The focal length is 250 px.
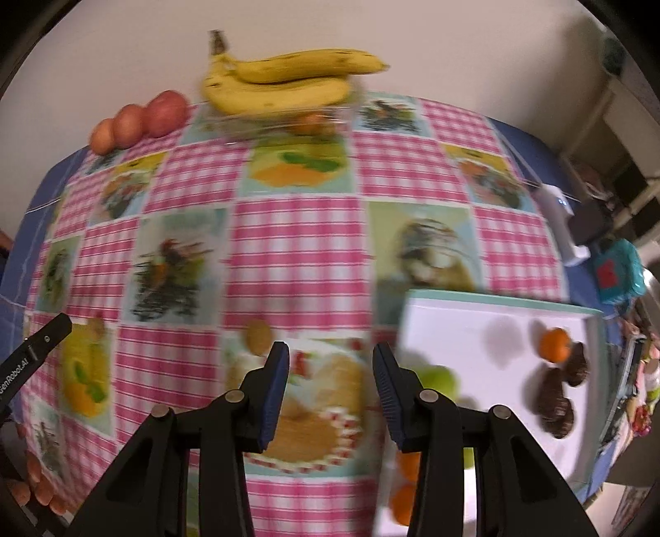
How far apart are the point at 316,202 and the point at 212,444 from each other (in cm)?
20.7

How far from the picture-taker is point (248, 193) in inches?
8.87

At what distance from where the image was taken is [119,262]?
20.4cm

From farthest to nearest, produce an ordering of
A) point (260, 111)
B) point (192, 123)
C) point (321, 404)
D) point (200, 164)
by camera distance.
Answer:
point (192, 123), point (200, 164), point (260, 111), point (321, 404)

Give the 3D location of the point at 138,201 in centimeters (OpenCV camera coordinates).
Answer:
(-22.7, -9.8, 22.7)

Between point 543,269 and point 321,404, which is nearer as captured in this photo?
point 321,404

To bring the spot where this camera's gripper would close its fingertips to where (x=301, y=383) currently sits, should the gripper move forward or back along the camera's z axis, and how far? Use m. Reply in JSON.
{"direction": "forward", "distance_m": 0.047}

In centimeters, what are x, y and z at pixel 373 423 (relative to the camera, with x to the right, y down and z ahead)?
(3.3, 10.4, 16.7)

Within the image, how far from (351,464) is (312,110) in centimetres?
32.5

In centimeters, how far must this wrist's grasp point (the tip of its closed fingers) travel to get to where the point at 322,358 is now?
5.8

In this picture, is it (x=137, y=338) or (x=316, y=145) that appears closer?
(x=137, y=338)

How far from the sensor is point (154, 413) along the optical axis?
0.059m

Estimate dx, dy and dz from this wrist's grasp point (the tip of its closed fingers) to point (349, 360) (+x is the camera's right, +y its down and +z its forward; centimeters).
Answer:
(1.4, 2.1, 5.4)

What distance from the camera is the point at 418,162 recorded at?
248mm

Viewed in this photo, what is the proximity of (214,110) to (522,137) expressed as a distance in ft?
1.671

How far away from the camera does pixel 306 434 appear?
6.42 inches

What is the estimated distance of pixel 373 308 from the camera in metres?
0.197

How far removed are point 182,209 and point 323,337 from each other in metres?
0.191

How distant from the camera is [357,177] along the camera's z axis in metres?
0.235

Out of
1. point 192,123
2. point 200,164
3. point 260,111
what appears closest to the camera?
point 260,111

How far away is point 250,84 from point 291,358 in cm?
29.2

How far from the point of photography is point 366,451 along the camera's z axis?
15.9 centimetres

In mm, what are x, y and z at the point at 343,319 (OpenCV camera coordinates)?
(11, 28, 194)

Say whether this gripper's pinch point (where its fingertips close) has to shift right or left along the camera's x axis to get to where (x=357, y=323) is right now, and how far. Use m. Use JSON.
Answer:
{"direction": "right", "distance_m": 0.021}

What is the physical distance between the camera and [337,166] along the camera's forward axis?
9.47 inches

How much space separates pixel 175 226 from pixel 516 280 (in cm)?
34.9
